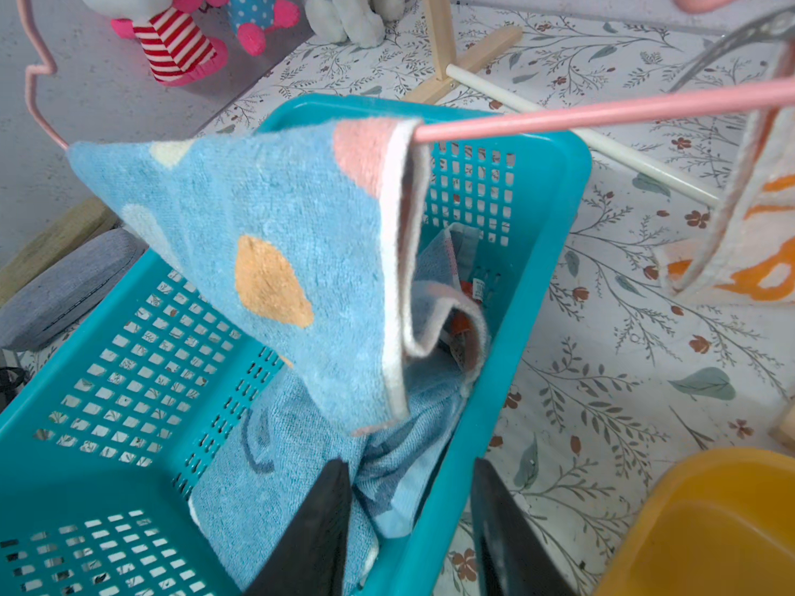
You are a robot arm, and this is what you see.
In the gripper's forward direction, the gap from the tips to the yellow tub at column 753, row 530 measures 51 millimetres.
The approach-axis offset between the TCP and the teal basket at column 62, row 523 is 70 millimetres.
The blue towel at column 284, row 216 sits 96 millimetres from the gripper's fingertips.
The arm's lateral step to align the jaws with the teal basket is 213 millimetres left.
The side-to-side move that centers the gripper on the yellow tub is 178 millimetres right.
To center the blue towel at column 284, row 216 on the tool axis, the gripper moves 48 millimetres left and 45 millimetres up.
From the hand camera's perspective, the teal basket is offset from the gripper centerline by 138 millimetres down.
